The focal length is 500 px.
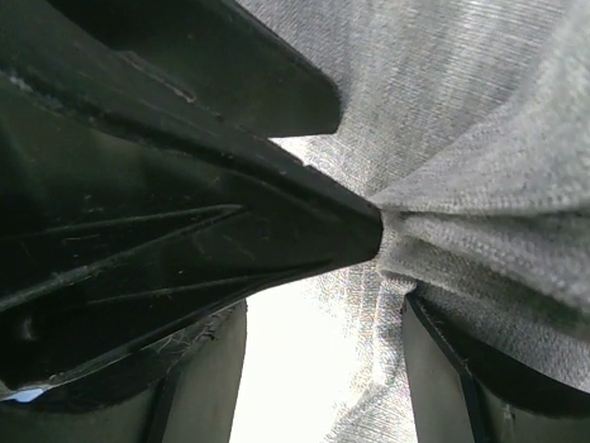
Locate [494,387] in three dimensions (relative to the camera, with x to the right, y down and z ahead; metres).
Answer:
(0.031, 0.026, 0.074)

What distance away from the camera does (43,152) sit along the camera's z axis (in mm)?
73

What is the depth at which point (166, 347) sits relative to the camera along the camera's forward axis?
9.9cm

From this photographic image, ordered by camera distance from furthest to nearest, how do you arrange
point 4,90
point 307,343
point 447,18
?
point 307,343 → point 447,18 → point 4,90

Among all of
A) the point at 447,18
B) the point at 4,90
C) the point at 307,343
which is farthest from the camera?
the point at 307,343

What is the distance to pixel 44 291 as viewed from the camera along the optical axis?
3.23 inches

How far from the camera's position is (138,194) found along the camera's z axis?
8.2 cm

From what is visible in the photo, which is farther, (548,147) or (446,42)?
(446,42)

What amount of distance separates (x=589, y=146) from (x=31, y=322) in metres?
0.107

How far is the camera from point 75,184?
0.256ft

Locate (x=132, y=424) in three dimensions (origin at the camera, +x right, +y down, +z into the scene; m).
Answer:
(-0.022, 0.027, 0.067)

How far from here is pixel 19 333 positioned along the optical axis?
91mm

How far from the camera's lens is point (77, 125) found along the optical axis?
0.226 feet

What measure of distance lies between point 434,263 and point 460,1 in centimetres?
6.3

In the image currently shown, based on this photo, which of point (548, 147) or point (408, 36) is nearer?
point (548, 147)

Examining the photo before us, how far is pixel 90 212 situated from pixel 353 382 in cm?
11.4

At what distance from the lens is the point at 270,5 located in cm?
15.0

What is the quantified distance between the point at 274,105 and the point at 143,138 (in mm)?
69

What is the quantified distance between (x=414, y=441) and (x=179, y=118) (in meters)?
0.128

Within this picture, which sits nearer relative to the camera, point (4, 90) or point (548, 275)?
point (4, 90)

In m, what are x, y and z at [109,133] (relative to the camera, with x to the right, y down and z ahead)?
(-0.025, -0.012, 0.070)

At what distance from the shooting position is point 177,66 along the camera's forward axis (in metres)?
0.123

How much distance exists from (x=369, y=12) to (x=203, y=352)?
0.094m
